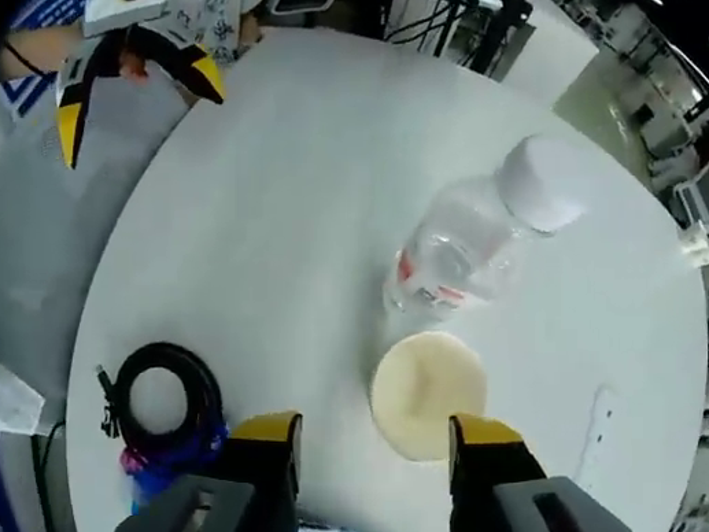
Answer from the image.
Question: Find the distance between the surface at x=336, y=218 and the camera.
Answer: 10.0 inches

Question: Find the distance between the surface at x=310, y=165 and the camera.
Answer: 10.7 inches

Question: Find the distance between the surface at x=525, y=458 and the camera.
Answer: 2.4 inches

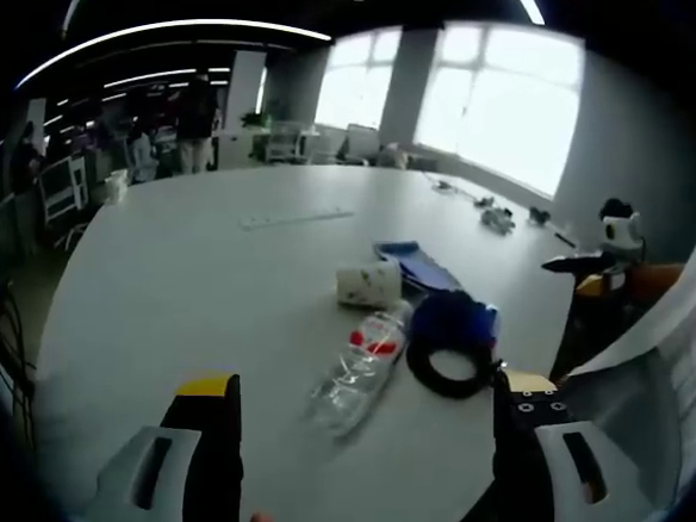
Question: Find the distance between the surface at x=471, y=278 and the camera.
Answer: 18.8 inches

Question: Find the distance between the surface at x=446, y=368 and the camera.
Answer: 10.7 inches

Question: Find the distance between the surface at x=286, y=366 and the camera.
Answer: 9.8 inches

